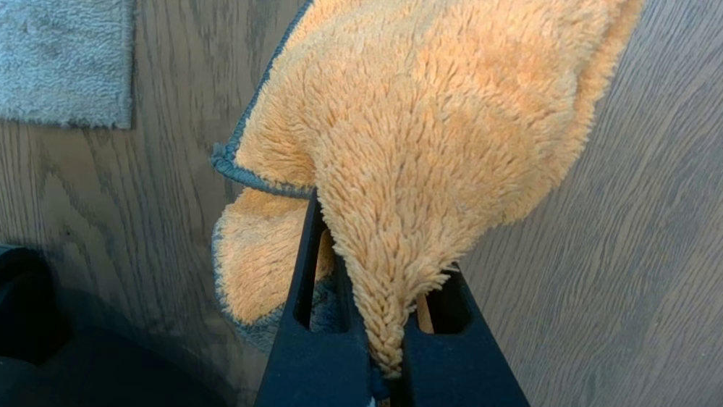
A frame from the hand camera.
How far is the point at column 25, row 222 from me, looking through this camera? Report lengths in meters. 0.449 m.
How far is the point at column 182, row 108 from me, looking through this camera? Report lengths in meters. 0.403 m.
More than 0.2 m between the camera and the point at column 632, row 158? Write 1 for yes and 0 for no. 1
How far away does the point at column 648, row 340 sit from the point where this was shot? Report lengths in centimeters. 51.8 cm.
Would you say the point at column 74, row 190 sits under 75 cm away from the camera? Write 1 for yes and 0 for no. 1
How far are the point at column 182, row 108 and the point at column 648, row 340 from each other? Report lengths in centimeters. 53.8 cm.
